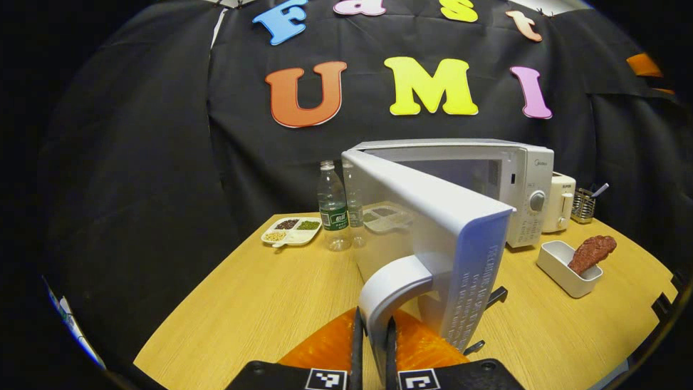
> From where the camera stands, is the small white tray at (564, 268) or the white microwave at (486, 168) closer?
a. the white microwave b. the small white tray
b
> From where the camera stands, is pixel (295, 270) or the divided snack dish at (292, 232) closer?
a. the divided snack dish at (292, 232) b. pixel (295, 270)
b
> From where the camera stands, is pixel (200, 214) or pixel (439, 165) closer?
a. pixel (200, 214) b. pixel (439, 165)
b
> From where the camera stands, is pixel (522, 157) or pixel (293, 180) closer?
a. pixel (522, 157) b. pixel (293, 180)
a
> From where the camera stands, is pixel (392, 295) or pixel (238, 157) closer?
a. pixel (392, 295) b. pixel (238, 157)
a
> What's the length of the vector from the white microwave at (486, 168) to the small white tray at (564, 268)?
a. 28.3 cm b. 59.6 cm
a
